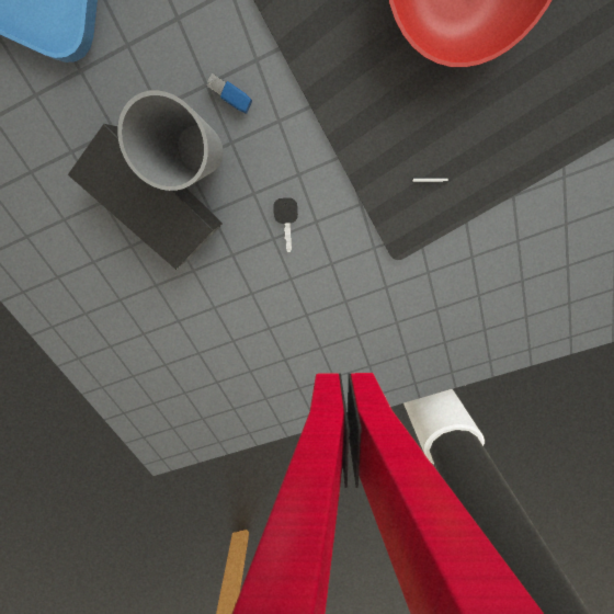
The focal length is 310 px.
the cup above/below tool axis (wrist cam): 11 cm up
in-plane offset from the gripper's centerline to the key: 4 cm to the left, then 3 cm up
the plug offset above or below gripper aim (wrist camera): 15 cm up
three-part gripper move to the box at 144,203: 18 cm to the left, then 5 cm up, then 23 cm forward
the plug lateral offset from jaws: 9 cm to the left
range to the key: 34 cm
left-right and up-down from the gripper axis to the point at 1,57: 30 cm to the left, then 18 cm up
